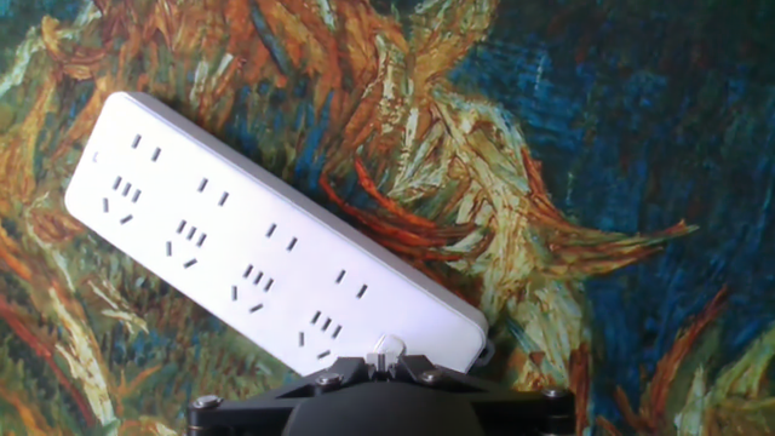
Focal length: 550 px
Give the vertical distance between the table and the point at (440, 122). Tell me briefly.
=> It's 0.0 cm up.
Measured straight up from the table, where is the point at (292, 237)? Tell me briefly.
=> Its height is 2.8 cm.
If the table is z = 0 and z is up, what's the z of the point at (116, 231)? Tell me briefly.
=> It's 2.8 cm up.
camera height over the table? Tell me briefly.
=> It's 27.6 cm up.
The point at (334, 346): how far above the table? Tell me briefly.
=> Its height is 2.7 cm.
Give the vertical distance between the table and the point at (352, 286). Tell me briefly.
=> It's 2.7 cm up.
